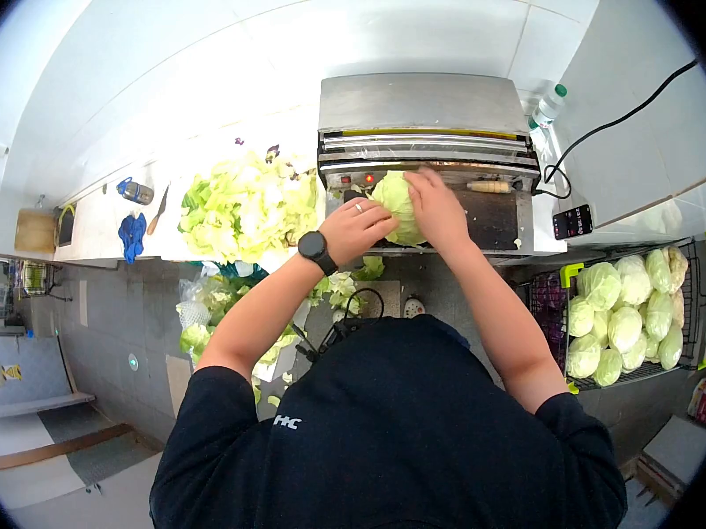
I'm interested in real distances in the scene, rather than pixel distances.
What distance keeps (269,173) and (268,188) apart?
0.133ft

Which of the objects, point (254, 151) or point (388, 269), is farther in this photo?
point (388, 269)

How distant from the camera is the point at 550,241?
597 mm

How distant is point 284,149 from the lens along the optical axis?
72.7 centimetres

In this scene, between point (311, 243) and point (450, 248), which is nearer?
point (450, 248)

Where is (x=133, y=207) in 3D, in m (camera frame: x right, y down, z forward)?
(-1.003, -0.265, 0.916)

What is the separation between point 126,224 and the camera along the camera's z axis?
0.876m

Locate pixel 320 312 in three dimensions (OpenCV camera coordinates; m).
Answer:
(-0.188, 0.275, 1.535)

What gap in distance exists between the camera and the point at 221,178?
0.698 metres

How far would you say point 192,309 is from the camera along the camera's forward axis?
43.59 inches

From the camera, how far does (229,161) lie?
0.741 m

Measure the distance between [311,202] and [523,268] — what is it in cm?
136.1

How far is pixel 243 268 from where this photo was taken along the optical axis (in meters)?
1.214

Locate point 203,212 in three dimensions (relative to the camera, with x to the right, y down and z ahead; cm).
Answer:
(-43.0, -15.1, 68.7)

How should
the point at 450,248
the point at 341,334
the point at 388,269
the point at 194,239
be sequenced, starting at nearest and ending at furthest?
the point at 450,248
the point at 341,334
the point at 194,239
the point at 388,269

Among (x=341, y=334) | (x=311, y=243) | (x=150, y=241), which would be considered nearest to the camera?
(x=311, y=243)

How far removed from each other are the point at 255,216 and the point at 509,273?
1.364 meters

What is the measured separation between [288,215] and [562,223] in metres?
0.758

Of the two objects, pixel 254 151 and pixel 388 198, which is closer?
pixel 388 198

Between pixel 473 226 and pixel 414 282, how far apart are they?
0.923 meters

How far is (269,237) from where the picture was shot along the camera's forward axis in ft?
2.213

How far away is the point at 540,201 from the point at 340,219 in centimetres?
59.9

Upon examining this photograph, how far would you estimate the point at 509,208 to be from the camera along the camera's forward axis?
520 millimetres
